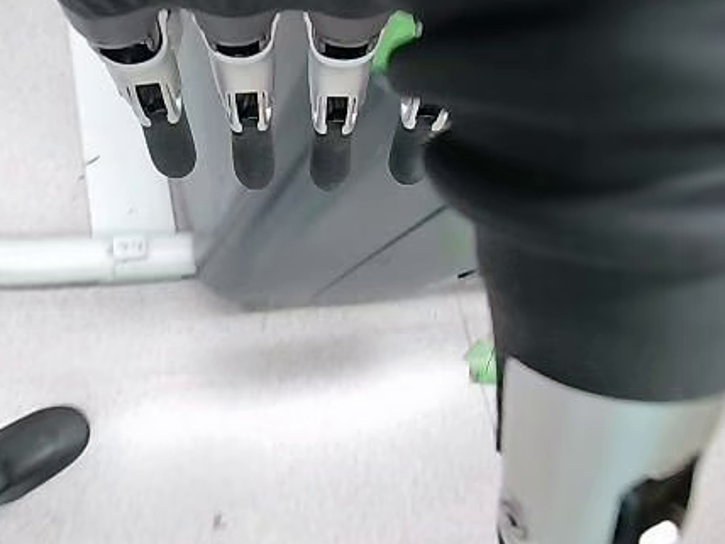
Question: Guess how far the surface at x=712, y=321 is from the lens.
(A) 23 cm (B) 12 cm (C) 6 cm (D) 44 cm
Answer: C

Question: Of the surface at x=441, y=526 and the surface at x=337, y=73, which one is farther from the camera?
(A) the surface at x=337, y=73 (B) the surface at x=441, y=526
Answer: B

Question: Camera-to-surface at x=341, y=248 range?
(A) 29 cm (B) 45 cm
Answer: B

Question: depth from camera for the surface at x=26, y=212
(A) 55 cm (B) 95 cm
Answer: A

Question: For this image, determine the depth of the surface at x=171, y=107.
(A) 25 cm (B) 15 cm
Answer: B

Question: distance from camera to the surface at x=5, y=295?
(A) 30 cm (B) 17 cm (C) 51 cm
Answer: C

Question: Checking: how far is the surface at x=5, y=295 from the surface at x=441, y=526?
(A) 11 cm (B) 54 cm (C) 32 cm (D) 19 cm
Answer: B

